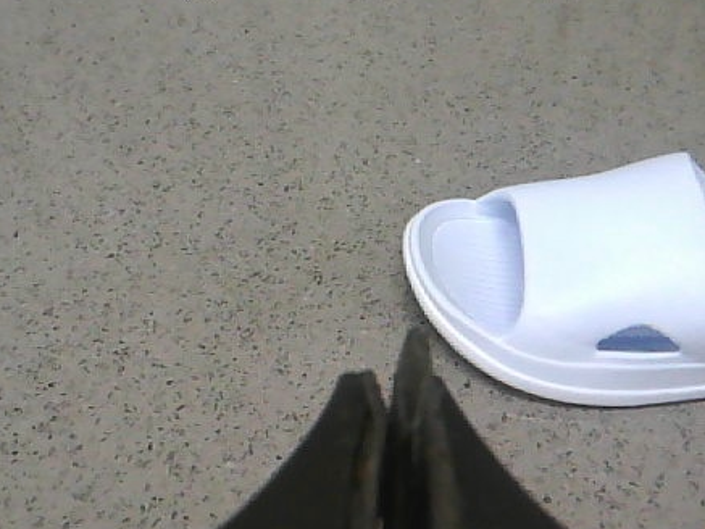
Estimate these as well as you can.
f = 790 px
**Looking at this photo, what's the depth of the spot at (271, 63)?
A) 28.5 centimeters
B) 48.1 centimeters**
B) 48.1 centimeters

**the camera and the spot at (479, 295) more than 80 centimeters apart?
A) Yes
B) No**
B) No

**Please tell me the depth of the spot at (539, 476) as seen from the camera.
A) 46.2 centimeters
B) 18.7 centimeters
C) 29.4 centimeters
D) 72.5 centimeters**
C) 29.4 centimeters

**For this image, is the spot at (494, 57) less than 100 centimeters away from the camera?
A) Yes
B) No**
A) Yes

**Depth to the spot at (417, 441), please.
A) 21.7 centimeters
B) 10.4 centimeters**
B) 10.4 centimeters

